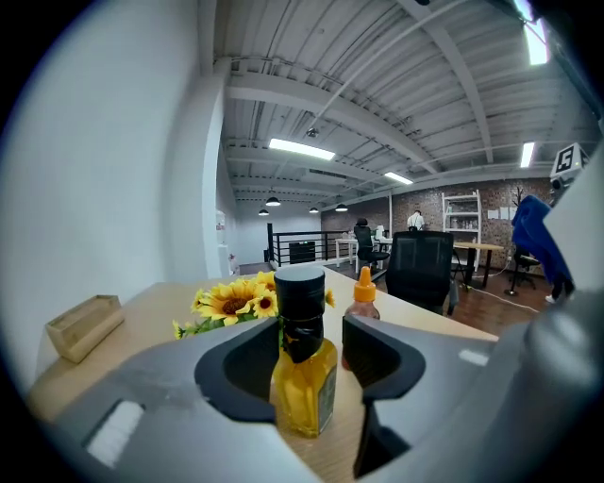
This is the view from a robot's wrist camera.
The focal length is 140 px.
Looking at the spot at (390, 157) and the spot at (262, 233), what sits nearer the lens is the spot at (390, 157).
The spot at (403, 157) appears at a camera distance of 2.90 m.
The estimated depth of the spot at (269, 224) from the camera is 4.19 m.
